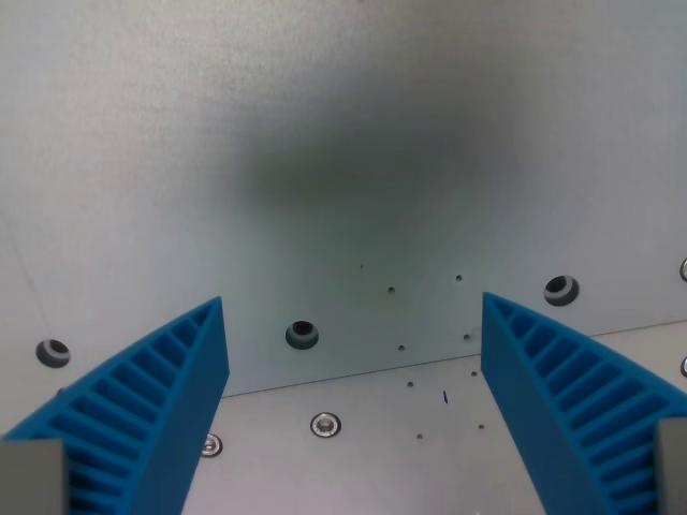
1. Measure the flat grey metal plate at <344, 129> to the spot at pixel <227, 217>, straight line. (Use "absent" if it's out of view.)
Roughly 0.073 meters.
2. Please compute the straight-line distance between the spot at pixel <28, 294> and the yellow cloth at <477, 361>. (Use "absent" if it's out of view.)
absent
